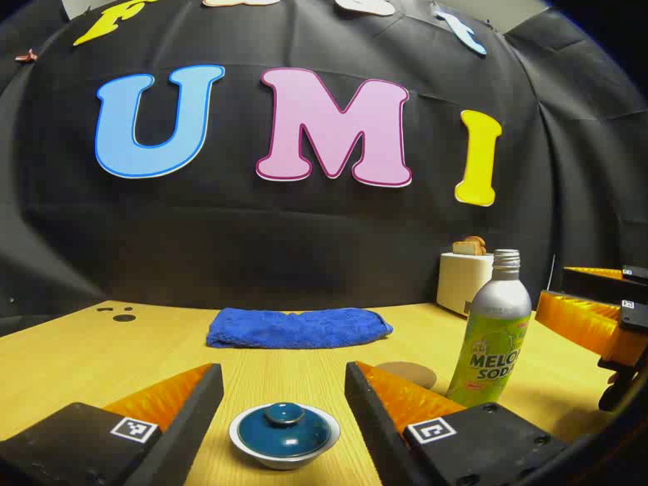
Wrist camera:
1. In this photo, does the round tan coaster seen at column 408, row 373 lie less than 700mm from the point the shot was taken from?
yes
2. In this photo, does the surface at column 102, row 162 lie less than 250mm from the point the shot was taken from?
no
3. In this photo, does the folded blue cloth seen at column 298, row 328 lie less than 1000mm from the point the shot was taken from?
yes
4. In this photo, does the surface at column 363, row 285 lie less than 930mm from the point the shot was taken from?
yes
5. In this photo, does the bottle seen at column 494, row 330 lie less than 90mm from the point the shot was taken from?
no
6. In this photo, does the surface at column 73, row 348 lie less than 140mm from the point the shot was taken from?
no
